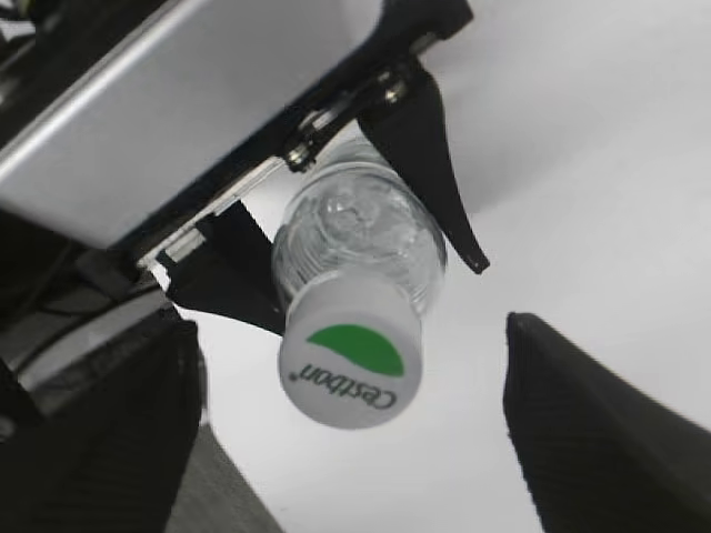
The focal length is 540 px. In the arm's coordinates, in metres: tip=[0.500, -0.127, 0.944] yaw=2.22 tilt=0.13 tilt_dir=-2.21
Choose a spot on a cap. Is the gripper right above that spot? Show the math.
Cap: pixel (350, 364)
Spot straight below the gripper: (352, 360)
Gap right in the picture ≈ 0.000 m
Gap up in the picture ≈ 0.005 m
Picture right, in the arm's axes = (cos(yaw), sin(yaw)) = (cos(2.22), sin(2.22)) = (-0.605, 0.797)
Picture up, in the arm's axes = (-sin(yaw), cos(yaw)) = (-0.797, -0.605)
Move = gap right · picture right + gap up · picture up = 0.000 · (-0.605, 0.797) + 0.005 · (-0.797, -0.605) = (-0.004, -0.003) m
Goal = tip + move = (0.500, -0.127) + (-0.004, -0.003) = (0.496, -0.130) m
Length of the move = √((-0.004)² + (-0.003)²) = 0.005 m
Lined up (within 0.02 m)? 0.005 < 0.02, so yes
